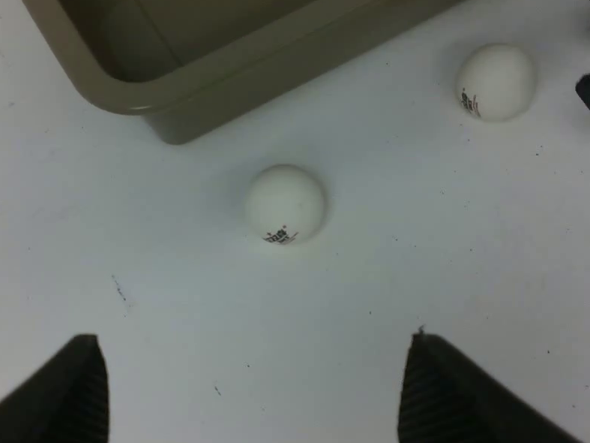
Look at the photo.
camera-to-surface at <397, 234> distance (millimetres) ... 356
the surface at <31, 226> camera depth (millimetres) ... 354
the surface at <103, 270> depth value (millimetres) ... 344
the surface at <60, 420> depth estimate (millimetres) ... 90
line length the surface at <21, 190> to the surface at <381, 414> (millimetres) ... 222
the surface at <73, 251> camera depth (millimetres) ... 348
